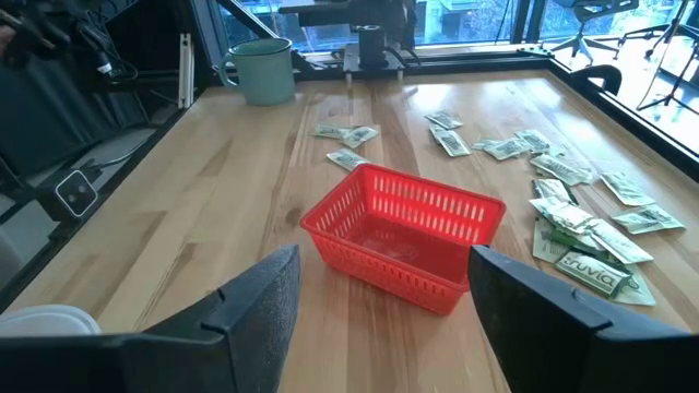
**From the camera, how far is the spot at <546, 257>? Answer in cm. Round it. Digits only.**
34

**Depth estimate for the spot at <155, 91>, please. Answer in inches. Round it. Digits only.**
32

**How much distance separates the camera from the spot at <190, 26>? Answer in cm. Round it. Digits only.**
71

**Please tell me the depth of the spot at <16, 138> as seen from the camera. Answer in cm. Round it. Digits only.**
222

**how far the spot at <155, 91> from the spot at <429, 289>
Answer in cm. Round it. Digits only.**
81

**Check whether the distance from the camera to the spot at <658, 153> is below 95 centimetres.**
Yes.

